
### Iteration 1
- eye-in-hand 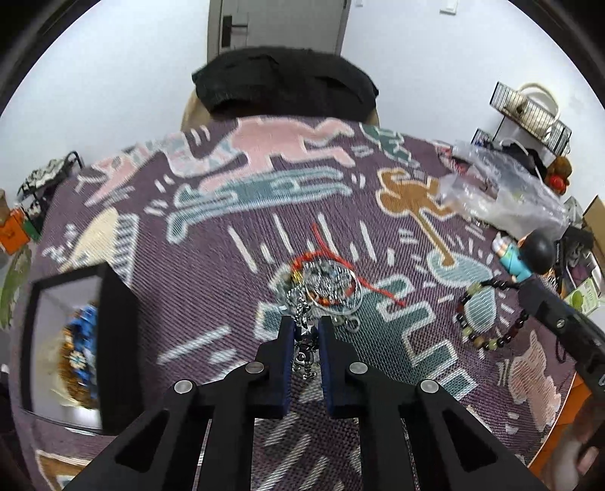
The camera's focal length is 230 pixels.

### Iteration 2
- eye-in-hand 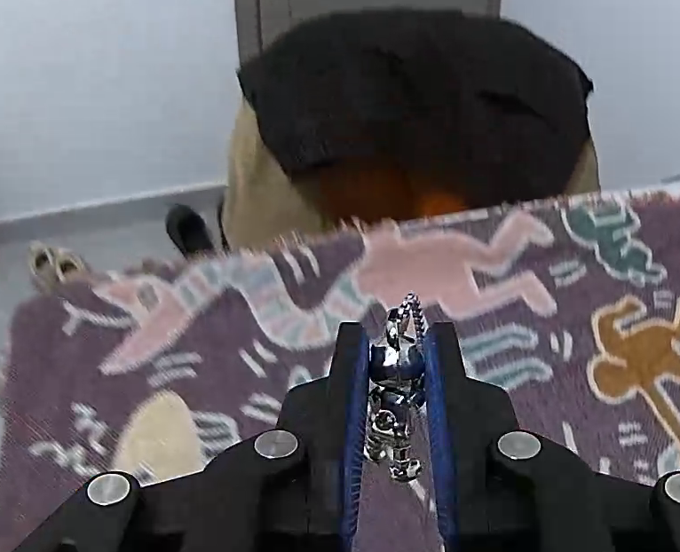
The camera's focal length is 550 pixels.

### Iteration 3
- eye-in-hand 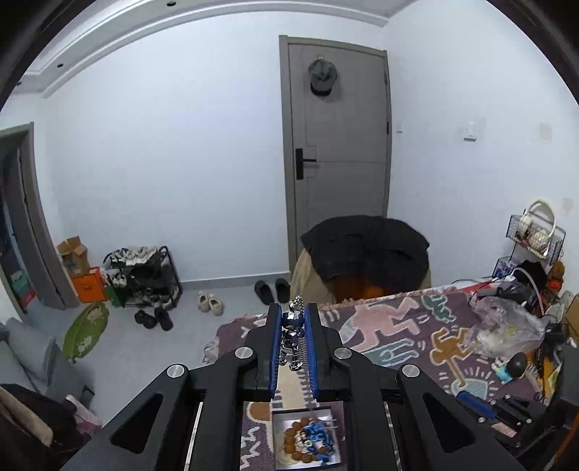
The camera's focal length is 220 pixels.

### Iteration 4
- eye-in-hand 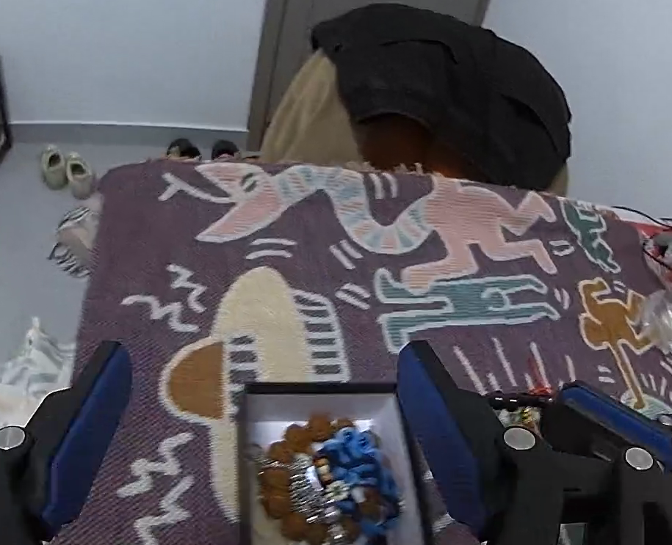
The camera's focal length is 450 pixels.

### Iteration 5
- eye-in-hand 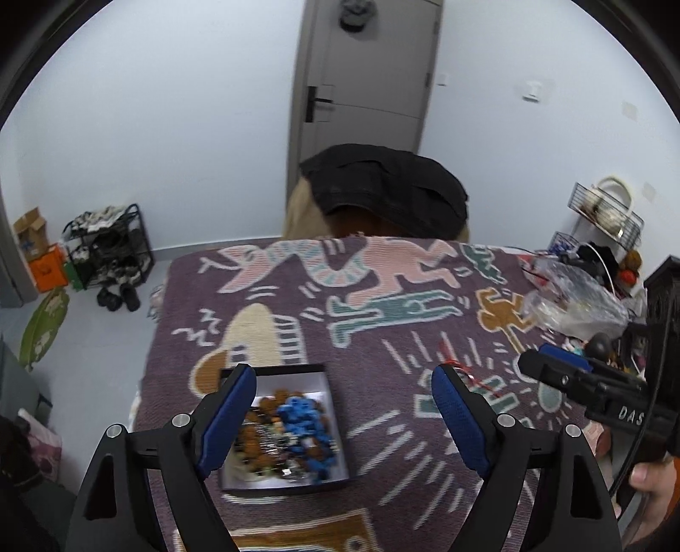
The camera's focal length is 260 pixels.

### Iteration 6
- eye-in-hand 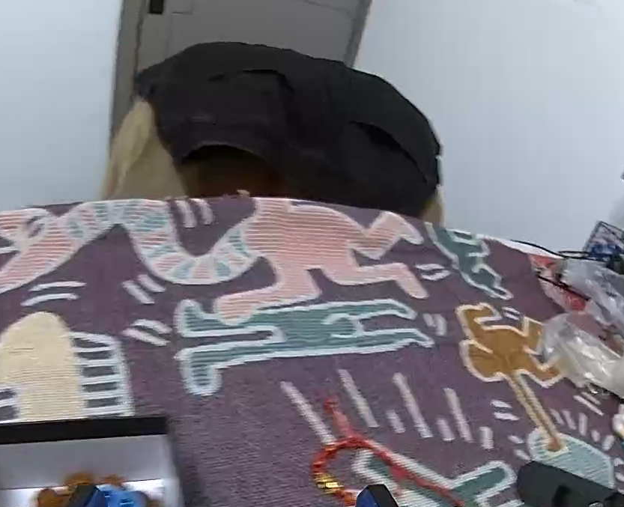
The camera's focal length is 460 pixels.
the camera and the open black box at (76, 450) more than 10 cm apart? Yes.
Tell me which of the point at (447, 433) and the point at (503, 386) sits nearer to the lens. point at (447, 433)
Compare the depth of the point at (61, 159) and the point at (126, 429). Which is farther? point at (61, 159)
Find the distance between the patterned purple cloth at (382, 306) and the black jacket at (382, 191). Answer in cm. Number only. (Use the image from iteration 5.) 39.2
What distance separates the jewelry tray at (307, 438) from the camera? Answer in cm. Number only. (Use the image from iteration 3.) 27.8
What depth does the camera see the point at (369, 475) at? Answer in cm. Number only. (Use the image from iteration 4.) 26.8
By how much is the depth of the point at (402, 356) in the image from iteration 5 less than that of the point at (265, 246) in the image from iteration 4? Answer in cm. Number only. 9.5
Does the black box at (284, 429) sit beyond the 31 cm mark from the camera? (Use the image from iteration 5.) No.
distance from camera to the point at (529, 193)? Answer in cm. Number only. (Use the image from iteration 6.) 110.3
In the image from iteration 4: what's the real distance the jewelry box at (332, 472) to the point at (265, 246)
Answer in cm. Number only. 22.8
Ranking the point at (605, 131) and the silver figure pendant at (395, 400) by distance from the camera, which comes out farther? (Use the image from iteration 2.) point at (605, 131)
